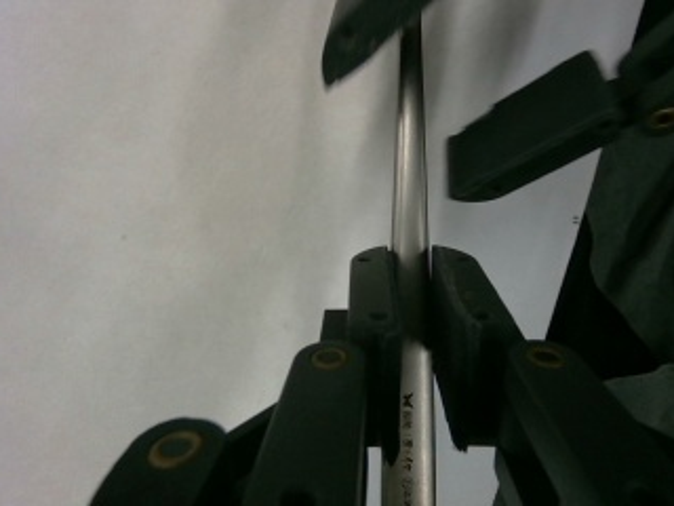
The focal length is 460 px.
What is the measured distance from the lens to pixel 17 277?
14.4 cm

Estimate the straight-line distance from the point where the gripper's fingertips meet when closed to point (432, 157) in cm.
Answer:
5.7

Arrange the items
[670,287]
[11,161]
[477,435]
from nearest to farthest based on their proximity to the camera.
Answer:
[477,435], [11,161], [670,287]

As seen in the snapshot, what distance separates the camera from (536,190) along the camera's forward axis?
155 mm

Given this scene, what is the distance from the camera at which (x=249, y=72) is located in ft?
0.480

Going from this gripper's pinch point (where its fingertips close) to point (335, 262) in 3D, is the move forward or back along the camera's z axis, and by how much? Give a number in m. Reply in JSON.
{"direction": "forward", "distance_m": 0.038}

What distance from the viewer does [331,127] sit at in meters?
0.149

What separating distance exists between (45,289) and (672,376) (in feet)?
0.767

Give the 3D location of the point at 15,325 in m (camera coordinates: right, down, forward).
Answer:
(-0.096, 0.022, 0.144)

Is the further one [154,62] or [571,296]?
[571,296]

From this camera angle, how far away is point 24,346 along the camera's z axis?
14.5 cm

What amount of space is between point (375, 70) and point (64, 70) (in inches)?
3.71

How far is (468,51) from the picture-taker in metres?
0.151

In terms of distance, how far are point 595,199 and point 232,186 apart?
0.519 feet

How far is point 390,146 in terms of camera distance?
15.0cm

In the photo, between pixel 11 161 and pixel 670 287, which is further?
pixel 670 287

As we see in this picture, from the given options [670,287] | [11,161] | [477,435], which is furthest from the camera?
[670,287]

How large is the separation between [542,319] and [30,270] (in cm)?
16.7

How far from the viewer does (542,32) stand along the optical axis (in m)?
0.153

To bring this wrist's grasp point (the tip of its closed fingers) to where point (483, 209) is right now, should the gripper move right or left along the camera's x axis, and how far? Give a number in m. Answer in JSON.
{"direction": "right", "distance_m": 0.032}

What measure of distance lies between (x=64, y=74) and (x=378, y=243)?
0.108 meters

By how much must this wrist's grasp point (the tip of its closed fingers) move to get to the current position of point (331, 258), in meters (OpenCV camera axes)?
(-0.020, -0.006, 0.038)

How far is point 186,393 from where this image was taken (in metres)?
0.149

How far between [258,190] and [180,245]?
3.0cm

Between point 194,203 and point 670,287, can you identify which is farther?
point 670,287

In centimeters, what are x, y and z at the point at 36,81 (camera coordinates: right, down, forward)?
(-8.8, -5.1, 14.2)

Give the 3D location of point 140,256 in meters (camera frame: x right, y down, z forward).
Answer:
(-0.060, 0.001, 0.146)
